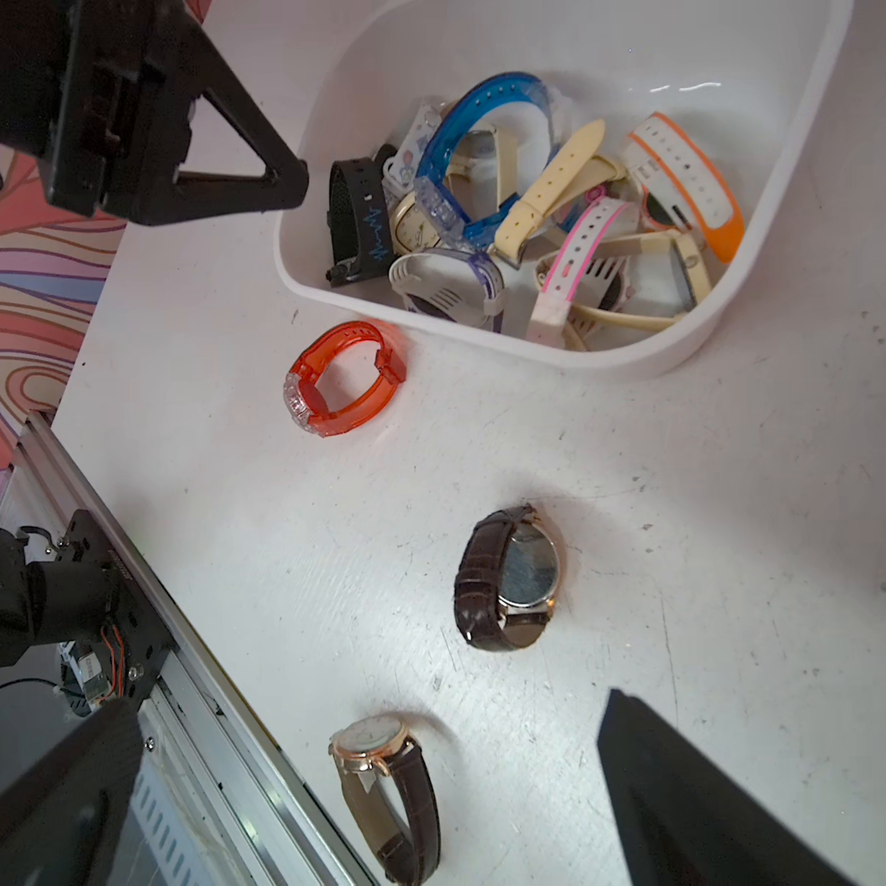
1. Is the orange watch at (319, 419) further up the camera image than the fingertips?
yes
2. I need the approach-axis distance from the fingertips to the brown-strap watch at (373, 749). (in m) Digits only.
0.093
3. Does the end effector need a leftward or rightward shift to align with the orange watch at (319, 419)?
left
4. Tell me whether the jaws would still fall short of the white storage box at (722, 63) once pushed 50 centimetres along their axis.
no
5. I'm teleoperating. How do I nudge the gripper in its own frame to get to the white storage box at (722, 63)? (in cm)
right: 15.9, up: 13.2, forward: 22.0
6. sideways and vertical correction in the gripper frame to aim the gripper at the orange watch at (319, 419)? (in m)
left: 0.040, down: 0.041
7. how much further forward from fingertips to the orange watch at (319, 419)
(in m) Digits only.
0.223
